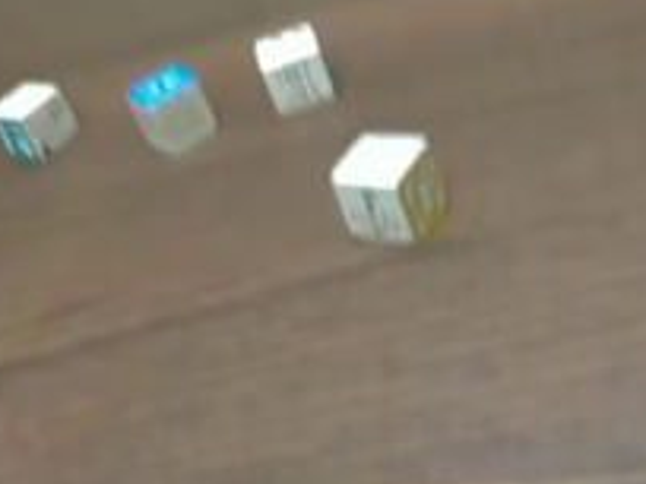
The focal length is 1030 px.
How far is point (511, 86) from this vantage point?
46.4 centimetres

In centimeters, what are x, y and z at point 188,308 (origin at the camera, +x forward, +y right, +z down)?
(41.2, -5.2, 2.5)

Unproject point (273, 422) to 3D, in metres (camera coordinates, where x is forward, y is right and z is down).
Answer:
(0.346, -0.015, 0.058)

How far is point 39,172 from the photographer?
55.5 centimetres

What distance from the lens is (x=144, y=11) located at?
639 millimetres

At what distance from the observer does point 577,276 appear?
0.350 metres

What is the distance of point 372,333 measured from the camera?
363 mm

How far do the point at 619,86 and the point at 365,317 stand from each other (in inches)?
6.28

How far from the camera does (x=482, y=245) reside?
1.250 feet

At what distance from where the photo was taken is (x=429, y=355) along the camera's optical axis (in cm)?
34.5

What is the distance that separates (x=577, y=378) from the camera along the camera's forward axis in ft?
1.035

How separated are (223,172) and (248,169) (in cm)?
1.3

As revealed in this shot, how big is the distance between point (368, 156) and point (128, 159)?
0.176m

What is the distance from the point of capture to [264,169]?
0.479 meters

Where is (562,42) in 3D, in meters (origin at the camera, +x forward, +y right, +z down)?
(0.480, 0.115, -0.096)
